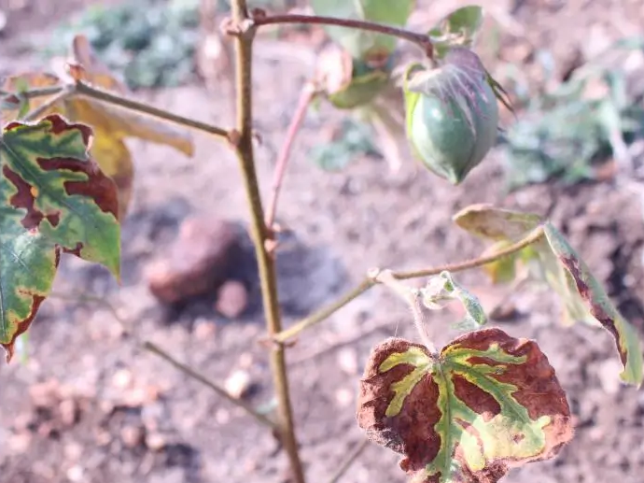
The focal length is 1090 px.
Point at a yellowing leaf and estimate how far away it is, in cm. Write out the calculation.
Location: (462, 412)
Edge pixels: (357, 419), (567, 408)
Apparent size = sqrt((567 - 357)^2 + (419 - 408)^2) = 210 px
True size: about 6.1 cm
Depth = focal length * true size / apparent size = 1090 * 6.1 / 210 = 31.7 cm
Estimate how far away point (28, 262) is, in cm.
31.2
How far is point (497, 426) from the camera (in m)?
0.316
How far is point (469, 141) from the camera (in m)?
0.345
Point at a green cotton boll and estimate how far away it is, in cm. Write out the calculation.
Location: (451, 115)
Edge pixels: (451, 49), (452, 183)
Apparent size = sqrt((452 - 451)^2 + (183 - 49)^2) = 134 px
True size: about 4.2 cm
Depth = focal length * true size / apparent size = 1090 * 4.2 / 134 = 34.2 cm
